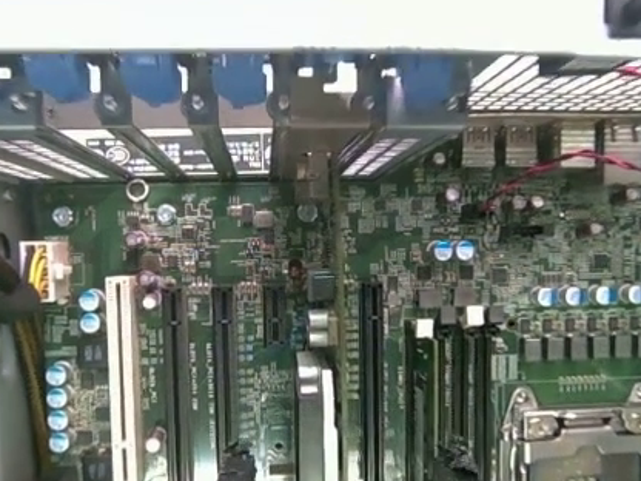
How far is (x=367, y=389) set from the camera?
0.252 meters

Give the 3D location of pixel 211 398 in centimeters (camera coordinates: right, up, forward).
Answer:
(-4.6, -6.7, 25.1)

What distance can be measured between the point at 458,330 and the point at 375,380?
4.0 centimetres

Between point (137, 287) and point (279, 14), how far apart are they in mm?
165

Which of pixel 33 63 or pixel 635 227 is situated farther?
pixel 635 227

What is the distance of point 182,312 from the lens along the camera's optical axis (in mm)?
248

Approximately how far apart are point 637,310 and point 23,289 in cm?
25.1

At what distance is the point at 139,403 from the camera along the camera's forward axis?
24.4 cm

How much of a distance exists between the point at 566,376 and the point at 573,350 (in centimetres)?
1.4

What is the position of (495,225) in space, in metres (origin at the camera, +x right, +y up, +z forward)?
(0.075, 0.006, 0.262)

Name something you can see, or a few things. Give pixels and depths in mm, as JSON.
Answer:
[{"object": "motherboard", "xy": [273, 367], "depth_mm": 254}]

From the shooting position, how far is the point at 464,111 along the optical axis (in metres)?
0.152

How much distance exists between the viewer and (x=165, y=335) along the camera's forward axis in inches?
9.75

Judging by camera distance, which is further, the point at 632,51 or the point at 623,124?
the point at 623,124

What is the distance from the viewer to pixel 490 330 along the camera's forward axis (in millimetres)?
249

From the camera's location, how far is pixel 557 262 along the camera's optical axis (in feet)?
0.872

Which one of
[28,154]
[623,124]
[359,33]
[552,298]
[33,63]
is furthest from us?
[552,298]

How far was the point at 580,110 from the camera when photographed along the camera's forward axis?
8.98 inches
